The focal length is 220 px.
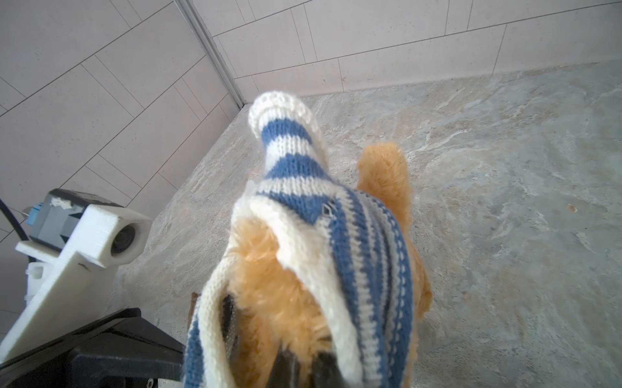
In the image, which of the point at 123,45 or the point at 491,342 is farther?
the point at 123,45

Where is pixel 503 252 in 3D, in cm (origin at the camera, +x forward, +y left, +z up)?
(26.8, -25.1, -4.9)

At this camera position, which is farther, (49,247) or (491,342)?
(491,342)

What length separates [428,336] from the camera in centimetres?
24.9

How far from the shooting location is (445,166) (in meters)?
0.363

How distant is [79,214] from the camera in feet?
0.405

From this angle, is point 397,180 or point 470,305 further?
point 470,305

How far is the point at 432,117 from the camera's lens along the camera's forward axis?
433mm

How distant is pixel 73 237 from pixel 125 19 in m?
0.678

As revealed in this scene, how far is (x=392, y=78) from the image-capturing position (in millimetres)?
551

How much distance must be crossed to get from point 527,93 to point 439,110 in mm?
132

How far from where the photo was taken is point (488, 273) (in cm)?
26.2

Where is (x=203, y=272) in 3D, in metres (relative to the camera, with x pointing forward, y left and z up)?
(0.420, 0.184, -0.114)

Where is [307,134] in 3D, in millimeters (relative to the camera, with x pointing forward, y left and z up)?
(88, -3, 28)

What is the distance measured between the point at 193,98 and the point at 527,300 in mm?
851

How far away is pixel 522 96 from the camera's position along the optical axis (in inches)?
15.22

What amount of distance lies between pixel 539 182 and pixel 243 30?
2.399 feet

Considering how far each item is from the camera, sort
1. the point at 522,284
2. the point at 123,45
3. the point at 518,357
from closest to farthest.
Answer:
1. the point at 518,357
2. the point at 522,284
3. the point at 123,45

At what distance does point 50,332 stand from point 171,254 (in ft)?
1.270

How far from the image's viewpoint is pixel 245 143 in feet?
2.085

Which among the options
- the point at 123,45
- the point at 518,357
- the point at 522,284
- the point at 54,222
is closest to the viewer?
the point at 54,222

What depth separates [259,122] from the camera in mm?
93

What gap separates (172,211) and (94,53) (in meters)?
0.373
